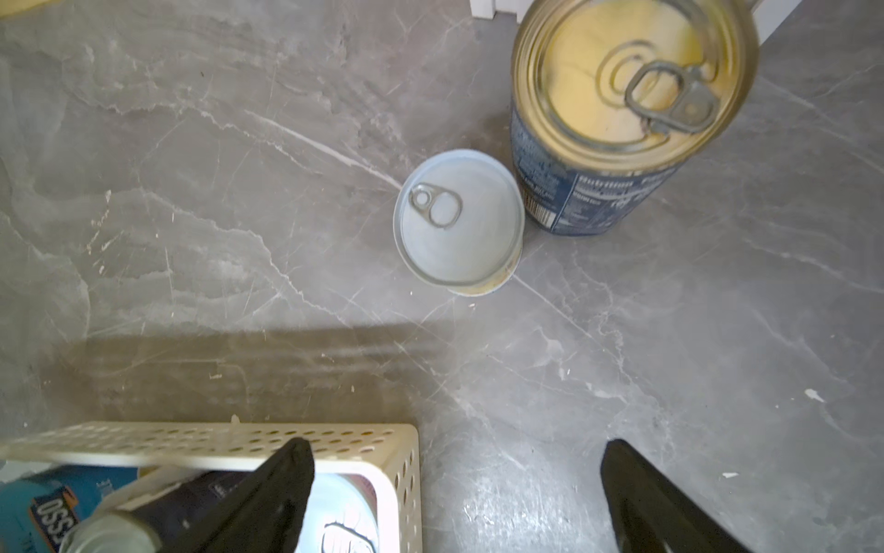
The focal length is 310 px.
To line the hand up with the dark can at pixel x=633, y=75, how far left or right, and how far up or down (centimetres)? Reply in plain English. 7.1 cm to the right and 10.0 cm up, then it's aligned.
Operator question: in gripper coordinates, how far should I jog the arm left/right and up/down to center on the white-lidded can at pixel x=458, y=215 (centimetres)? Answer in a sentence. Aligning the claw with the white-lidded can at pixel x=458, y=215 in gripper coordinates takes 0.4 cm to the right and 3.8 cm up.
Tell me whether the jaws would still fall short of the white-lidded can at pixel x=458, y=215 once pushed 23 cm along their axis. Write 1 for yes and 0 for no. 0
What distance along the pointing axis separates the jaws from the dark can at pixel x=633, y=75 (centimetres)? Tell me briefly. Around 8.1 cm to go.
